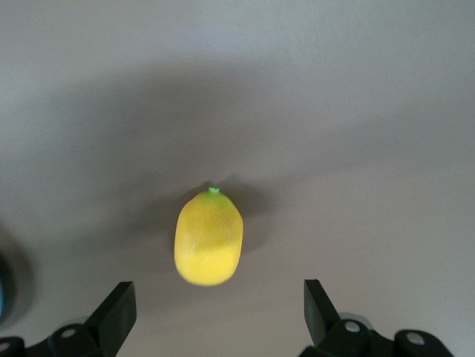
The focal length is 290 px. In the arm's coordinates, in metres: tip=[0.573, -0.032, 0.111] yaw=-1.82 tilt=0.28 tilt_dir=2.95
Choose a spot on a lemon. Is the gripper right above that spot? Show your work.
Lemon: at (210, 227)
Where the gripper would land: (223, 208)
Gap right in the image ≈ -0.011 m
Gap up in the image ≈ -0.010 m
Image right, in the arm's axes = (cos(yaw), sin(yaw)) = (cos(-1.82), sin(-1.82)) = (-0.247, -0.969)
Image up, in the arm's axes = (-sin(yaw), cos(yaw)) = (0.969, -0.247)
Move = gap right × image right + gap up × image up = -0.011 × (-0.247, -0.969) + (-0.010) × (0.969, -0.247) = (-0.007, 0.013) m
Goal = tip + move = (0.573, -0.032) + (-0.007, 0.013) = (0.566, -0.019) m
Length of the move = √((-0.007)² + 0.013²) = 0.015 m
Lined up (within 0.02 m)? 0.015 < 0.02, so yes
